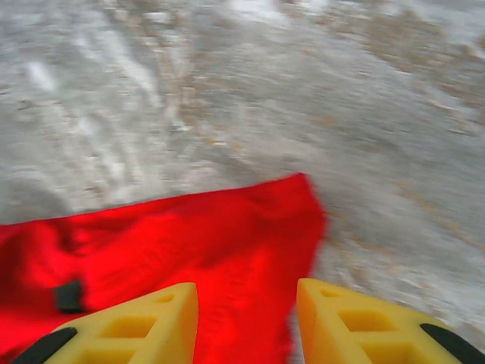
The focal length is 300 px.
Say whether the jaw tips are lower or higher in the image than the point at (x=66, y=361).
Higher.
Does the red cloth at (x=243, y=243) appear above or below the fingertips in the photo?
Above.
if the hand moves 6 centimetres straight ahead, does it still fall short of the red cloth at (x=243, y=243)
No.
